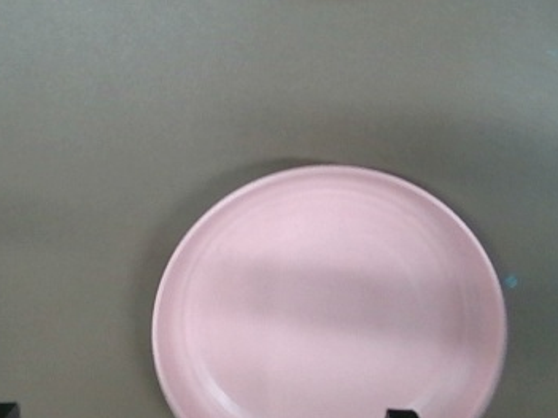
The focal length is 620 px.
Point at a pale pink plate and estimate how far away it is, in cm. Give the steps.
Pixel: (328, 328)
Edge pixels: (170, 409), (483, 249)
Span in pixels = √((483 - 170)² + (409 - 249)²) = 352 px
True span ≈ 20.1 cm
Depth = focal length · true span / span in pixels = 620 · 20.1 / 352 = 35.4 cm
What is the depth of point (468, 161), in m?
0.348
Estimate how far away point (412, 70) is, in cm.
33.8
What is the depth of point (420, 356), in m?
0.372
